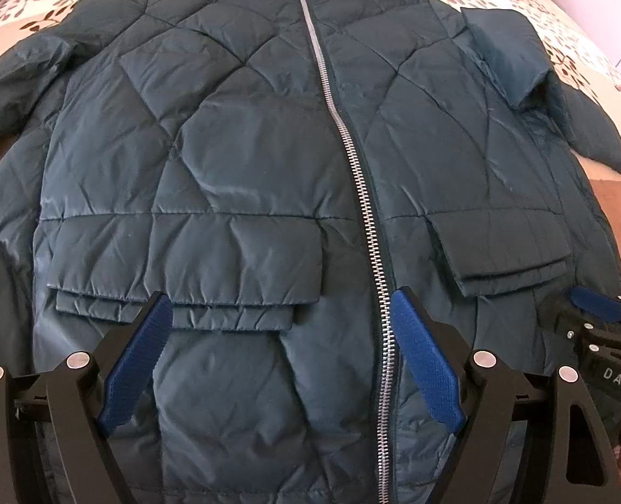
Measured from the camera, the farther of the point at <122, 413> and the dark teal quilted jacket at <231, 147> is the dark teal quilted jacket at <231, 147>.
Looking through the camera, the point at <550, 247> is about 20 cm away.
The segment joining the dark teal quilted jacket at <231, 147> and the point at <546, 110> has a length of 34 cm.
The point at <195, 12> appears at a camera distance of 25 cm.
Between the point at <12, 261> and the point at <36, 11>, the nearer to the camera turns out to be the point at <12, 261>.
As the crow flies, the point at <195, 12> to the point at <531, 311> is 39 cm.
The image puts the point at <531, 311> at a depth of 18 cm.
